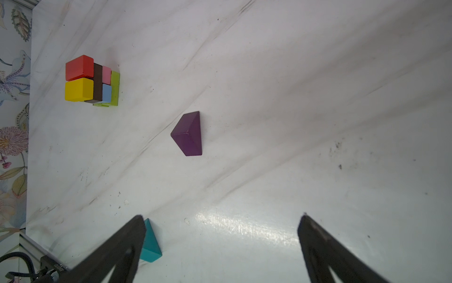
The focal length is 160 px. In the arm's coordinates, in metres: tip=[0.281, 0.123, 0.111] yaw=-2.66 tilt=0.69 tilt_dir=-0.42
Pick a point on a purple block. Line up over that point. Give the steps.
Purple block: at (186, 134)
Going straight down, the gripper lands at: (257, 185)
Error right in the picture ≈ -0.081 m
Error up in the picture ≈ 0.056 m
Picture right, in the arm's axes = (cos(yaw), sin(yaw)) = (cos(-2.66), sin(-2.66)) = (-0.886, -0.463)
Picture up, in the arm's axes = (-sin(yaw), cos(yaw)) = (0.463, -0.886)
Move = error right · picture right + error up · picture up = -0.081 · (-0.886, -0.463) + 0.056 · (0.463, -0.886) = (0.098, -0.012) m
New position = tip + move = (0.281, 0.123) + (0.098, -0.012) = (0.379, 0.111) m
Distance to move = √(0.098² + (-0.012)²) = 0.099 m
Already lined up (within 0.02 m)? 0.099 ≥ 0.02, so no
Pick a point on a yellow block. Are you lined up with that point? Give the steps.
Yellow block: at (79, 90)
Going straight down, the gripper lands at: (257, 185)
Error right in the picture ≈ -0.275 m
Error up in the picture ≈ 0.124 m
Picture right, in the arm's axes = (cos(yaw), sin(yaw)) = (cos(-2.66), sin(-2.66)) = (-0.886, -0.463)
Picture up, in the arm's axes = (-sin(yaw), cos(yaw)) = (0.463, -0.886)
Move = error right · picture right + error up · picture up = -0.275 · (-0.886, -0.463) + 0.124 · (0.463, -0.886) = (0.301, 0.017) m
New position = tip + move = (0.281, 0.123) + (0.301, 0.017) = (0.582, 0.140) m
Distance to move = √(0.301² + 0.017²) = 0.301 m
Lined up (within 0.02 m)? 0.301 ≥ 0.02, so no
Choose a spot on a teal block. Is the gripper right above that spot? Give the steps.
Teal block: at (151, 252)
Going straight down, the gripper lands at: (257, 185)
Error right in the picture ≈ -0.159 m
Error up in the picture ≈ -0.109 m
Picture right, in the arm's axes = (cos(yaw), sin(yaw)) = (cos(-2.66), sin(-2.66)) = (-0.886, -0.463)
Picture up, in the arm's axes = (-sin(yaw), cos(yaw)) = (0.463, -0.886)
Move = error right · picture right + error up · picture up = -0.159 · (-0.886, -0.463) + (-0.109) · (0.463, -0.886) = (0.090, 0.170) m
New position = tip + move = (0.281, 0.123) + (0.090, 0.170) = (0.371, 0.293) m
Distance to move = √(0.090² + 0.170²) = 0.192 m
Lined up (within 0.02 m)? 0.192 ≥ 0.02, so no
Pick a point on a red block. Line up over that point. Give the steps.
Red block: at (79, 67)
Going straight down, the gripper lands at: (257, 185)
Error right in the picture ≈ -0.277 m
Error up in the picture ≈ 0.162 m
Picture right, in the arm's axes = (cos(yaw), sin(yaw)) = (cos(-2.66), sin(-2.66)) = (-0.886, -0.463)
Picture up, in the arm's axes = (-sin(yaw), cos(yaw)) = (0.463, -0.886)
Move = error right · picture right + error up · picture up = -0.277 · (-0.886, -0.463) + 0.162 · (0.463, -0.886) = (0.320, -0.015) m
New position = tip + move = (0.281, 0.123) + (0.320, -0.015) = (0.601, 0.108) m
Distance to move = √(0.320² + (-0.015)²) = 0.320 m
Already lined up (within 0.02 m)? 0.320 ≥ 0.02, so no
